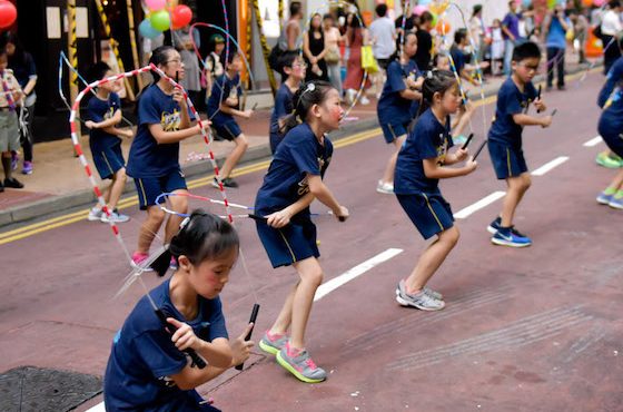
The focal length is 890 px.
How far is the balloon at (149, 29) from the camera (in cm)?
1290.6
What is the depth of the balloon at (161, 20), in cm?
1231.2
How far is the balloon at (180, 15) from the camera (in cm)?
1264.1
